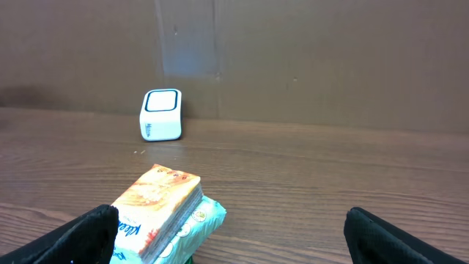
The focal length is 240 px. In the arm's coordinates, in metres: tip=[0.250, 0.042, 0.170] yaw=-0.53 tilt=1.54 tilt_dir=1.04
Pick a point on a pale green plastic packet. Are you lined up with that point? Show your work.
Pale green plastic packet: pixel (204, 221)
Going straight down, the gripper lands: below the image
Gap right in the image ≈ -0.025 m
Gap up in the image ≈ 0.072 m
Image right, in the arm's axes = (cos(yaw), sin(yaw)) = (cos(-0.53), sin(-0.53)) = (0.863, -0.506)
Image up, in the arm's axes = (-sin(yaw), cos(yaw)) = (0.506, 0.863)
Move = gap right * image right + gap up * image up = -0.025 * (0.863, -0.506) + 0.072 * (0.506, 0.863) = (0.015, 0.075) m
Target = tip + move = (0.250, 0.042) + (0.015, 0.075) = (0.265, 0.117) m
Distance to move = sqrt(0.015^2 + 0.075^2) = 0.076 m
Lined up (within 0.02 m)? 0.076 >= 0.02, so no
